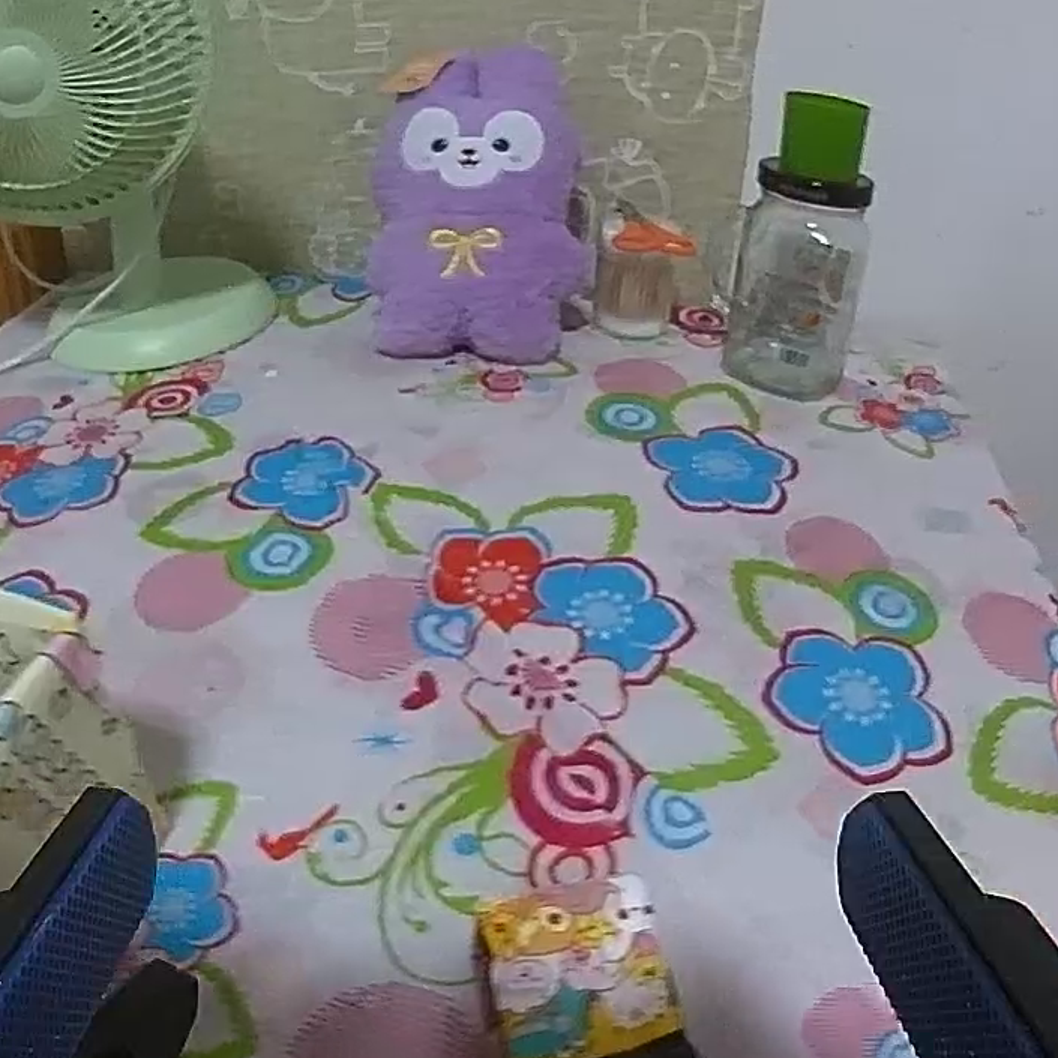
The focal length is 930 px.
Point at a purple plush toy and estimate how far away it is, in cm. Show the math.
Pixel: (471, 261)
Endpoints: (380, 206), (566, 206)
Apparent span = 566 - 380 = 186 px
Actual span ≈ 11.9 cm
Distance from the camera = focal length × actual span / apparent span = 930 × 11.9 / 186 = 59.5 cm
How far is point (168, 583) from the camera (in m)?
0.40
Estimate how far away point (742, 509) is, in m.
0.45
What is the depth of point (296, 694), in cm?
34.6
